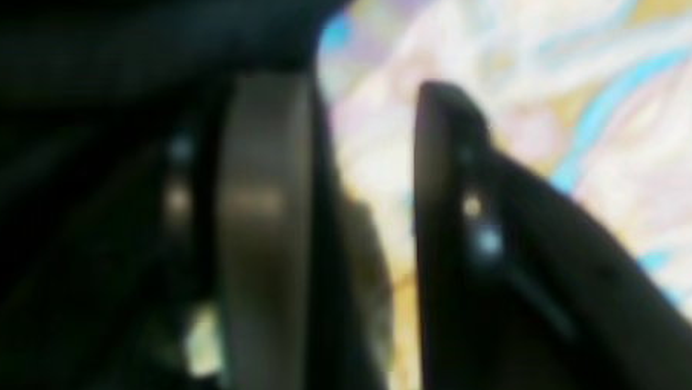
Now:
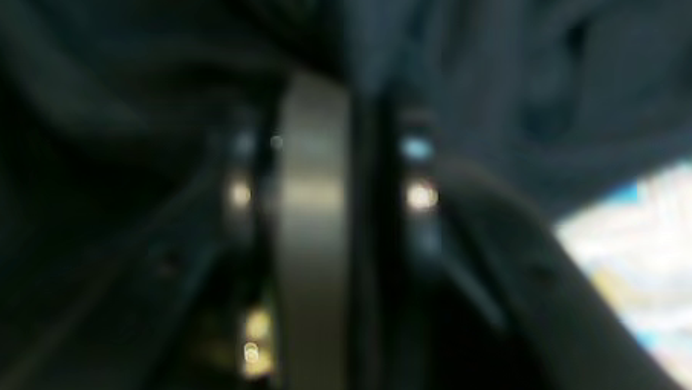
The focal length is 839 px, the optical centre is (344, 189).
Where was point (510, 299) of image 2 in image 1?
on the gripper
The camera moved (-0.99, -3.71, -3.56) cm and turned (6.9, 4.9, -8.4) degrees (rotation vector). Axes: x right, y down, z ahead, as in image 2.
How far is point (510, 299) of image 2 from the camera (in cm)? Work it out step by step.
Match in image 1: it moves with the camera, so can't triangulate
Depth ≈ 7.8 cm
